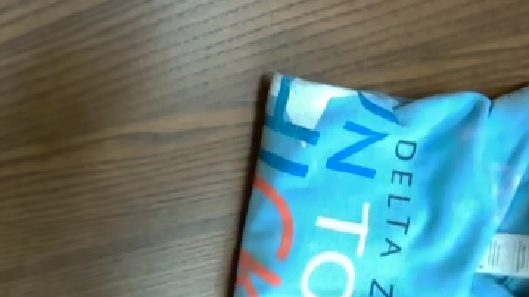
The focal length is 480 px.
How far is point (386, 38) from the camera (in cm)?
30.8
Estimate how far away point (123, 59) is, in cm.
28.4
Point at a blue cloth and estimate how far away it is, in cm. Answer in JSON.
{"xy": [397, 177], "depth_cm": 30.1}
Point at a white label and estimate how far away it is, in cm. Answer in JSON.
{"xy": [515, 250], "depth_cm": 31.9}
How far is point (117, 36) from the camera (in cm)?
28.0
